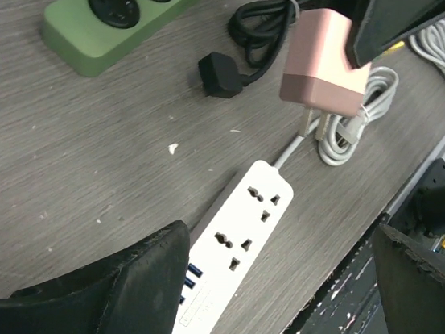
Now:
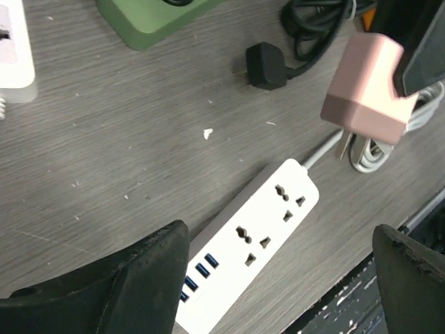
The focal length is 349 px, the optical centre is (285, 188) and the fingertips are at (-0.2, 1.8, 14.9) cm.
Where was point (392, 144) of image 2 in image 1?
[353, 117]
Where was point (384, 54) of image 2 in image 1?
[333, 27]
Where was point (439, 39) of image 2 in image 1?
[383, 8]
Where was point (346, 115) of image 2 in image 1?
[304, 92]
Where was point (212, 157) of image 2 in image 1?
[181, 171]
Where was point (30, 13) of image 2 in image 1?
out of view
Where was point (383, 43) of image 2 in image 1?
[330, 16]
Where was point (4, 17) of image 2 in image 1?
out of view
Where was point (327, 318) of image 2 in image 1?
[324, 314]
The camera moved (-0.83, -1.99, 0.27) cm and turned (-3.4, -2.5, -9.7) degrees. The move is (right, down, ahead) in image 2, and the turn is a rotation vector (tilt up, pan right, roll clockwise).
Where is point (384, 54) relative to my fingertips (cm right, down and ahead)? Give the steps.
Match in image 1: (333, 27)
Lens distortion: small
Corrected for the turn = (333, 27) rotated by (3.4, 2.5, 9.7) degrees = (380, 12)
Parallax in y = 12 - 54 = -42 px
Pixels from centre = 12 - 188 = -176 px
Depth = (focal length * move down - pixels from centre * move ahead) / parallax = (349 * (-1.99) - (-176) * 0.27) / (-42) = (-694.51 - (-47.52)) / (-42) = -646.99 / (-42) = 15.4 cm
Right of the camera = (x - centre x) * depth / focal length = (384 - 285) * 15.4 / 349 = 4.4 cm
Down from the camera = (y - centre y) * depth / focal length = (54 - 188) * 15.4 / 349 = -5.9 cm
From the fingertips = (right, down, depth) - fingertips = (4.4, -5.9, 15.4) - (-0.2, 1.8, 14.9) = (4.6, -7.7, 0.5) cm
Between the fingers? no
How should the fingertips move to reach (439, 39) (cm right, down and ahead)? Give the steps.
Match in image 1: (383, 8)
Lens distortion: small
Corrected for the turn = (383, 8) rotated by (3.4, 2.5, 9.7) degrees = (435, 0)
Parallax in y = 0 - 39 = -39 px
Pixels from centre = 0 - 188 = -188 px
Depth = (focal length * move down - pixels from centre * move ahead) / parallax = (349 * (-1.99) - (-188) * 0.27) / (-39) = (-694.51 - (-50.76)) / (-39) = -643.75 / (-39) = 16.5 cm
Right of the camera = (x - centre x) * depth / focal length = (439 - 285) * 16.5 / 349 = 7.3 cm
Down from the camera = (y - centre y) * depth / focal length = (39 - 188) * 16.5 / 349 = -7.0 cm
From the fingertips = (right, down, depth) - fingertips = (7.3, -7.0, 16.5) - (-0.2, 1.8, 14.9) = (7.5, -8.8, 1.6) cm
Between the fingers? no
